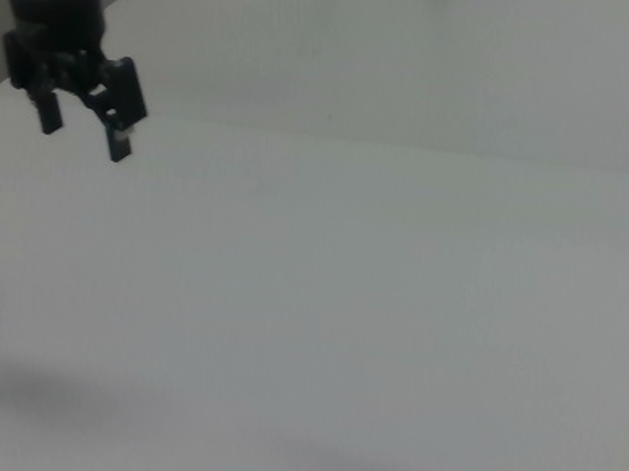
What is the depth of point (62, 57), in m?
0.870
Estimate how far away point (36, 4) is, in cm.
82.1
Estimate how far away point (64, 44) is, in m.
0.838
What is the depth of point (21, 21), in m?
0.833
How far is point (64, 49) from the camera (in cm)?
84.0
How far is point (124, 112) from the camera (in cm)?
86.1
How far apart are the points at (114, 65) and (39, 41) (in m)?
0.065
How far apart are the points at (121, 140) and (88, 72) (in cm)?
7.0
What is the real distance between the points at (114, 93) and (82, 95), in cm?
3.9
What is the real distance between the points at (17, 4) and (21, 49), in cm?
9.2
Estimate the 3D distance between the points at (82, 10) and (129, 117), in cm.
10.1
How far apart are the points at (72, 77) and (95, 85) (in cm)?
2.4
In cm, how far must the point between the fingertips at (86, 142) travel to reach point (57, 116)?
4.6
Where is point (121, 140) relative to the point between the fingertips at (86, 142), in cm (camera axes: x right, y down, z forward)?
4.2, 0.0, -4.5
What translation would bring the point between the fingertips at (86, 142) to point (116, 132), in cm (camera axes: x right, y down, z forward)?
3.9, -0.7, -4.9
